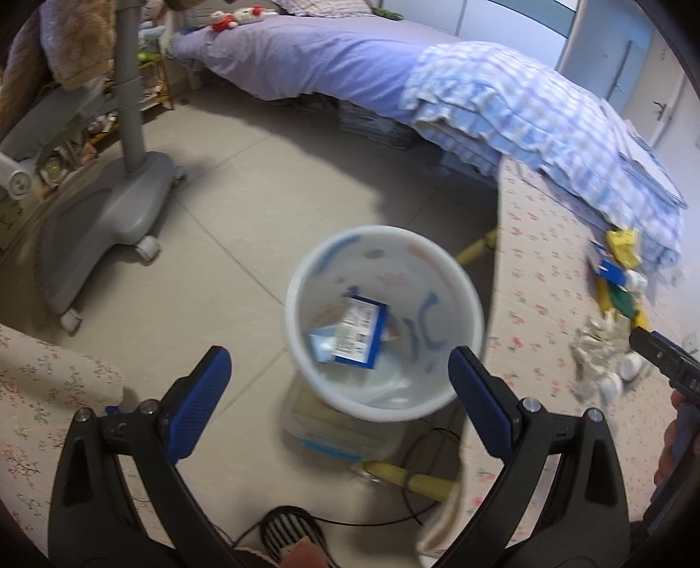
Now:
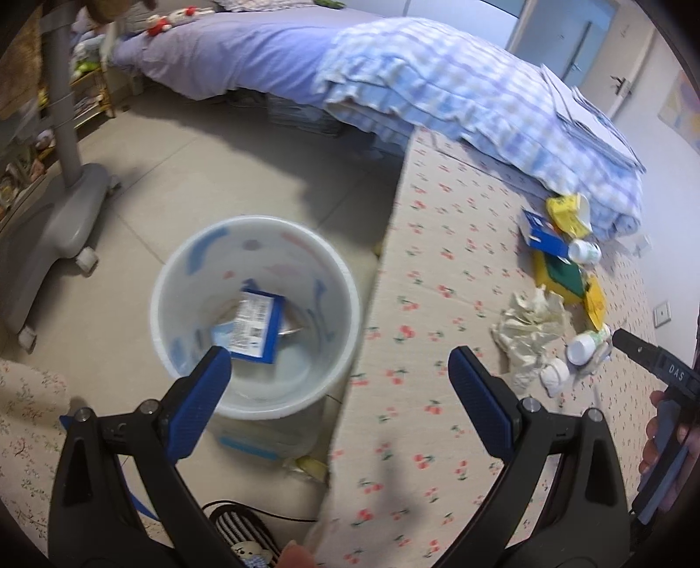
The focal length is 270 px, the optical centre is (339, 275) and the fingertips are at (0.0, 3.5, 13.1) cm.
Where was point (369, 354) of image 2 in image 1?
[492, 360]
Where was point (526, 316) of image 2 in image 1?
[598, 333]
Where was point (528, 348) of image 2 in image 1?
[601, 360]
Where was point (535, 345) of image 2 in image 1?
[605, 358]
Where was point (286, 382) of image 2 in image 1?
[375, 387]
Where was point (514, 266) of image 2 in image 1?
[584, 291]
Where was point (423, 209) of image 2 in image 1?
[520, 235]
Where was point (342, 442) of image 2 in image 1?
[470, 438]
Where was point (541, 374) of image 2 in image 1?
[602, 385]
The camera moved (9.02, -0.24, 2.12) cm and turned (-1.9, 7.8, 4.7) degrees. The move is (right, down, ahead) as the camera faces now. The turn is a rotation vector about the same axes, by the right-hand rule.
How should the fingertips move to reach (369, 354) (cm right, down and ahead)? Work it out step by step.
In image 1: (492, 360)
Lens distortion: too large to triangulate
Depth by eye ≈ 20.4 cm
Right of the camera ≈ 2.3 cm
Down from the camera ≈ 6.2 cm
From the fingertips = (right, down, depth) - fingertips = (2.3, 6.2, 20.4) - (0.0, 3.5, 13.1) = (2.3, 2.7, 7.3) cm
Would closing now pinch that exact spot? no
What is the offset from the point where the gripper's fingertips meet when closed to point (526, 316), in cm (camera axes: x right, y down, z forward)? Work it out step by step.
In image 1: (598, 333)
Lens distortion: too large to triangulate
Depth by eye ≈ 20.6 cm
Right of the camera ≈ 17.4 cm
Down from the camera ≈ 3.8 cm
From the fingertips = (right, down, depth) - fingertips = (17.4, 3.8, 20.6) - (0.0, 3.5, 13.1) = (17.4, 0.3, 7.5) cm
Would closing now pinch that exact spot? no
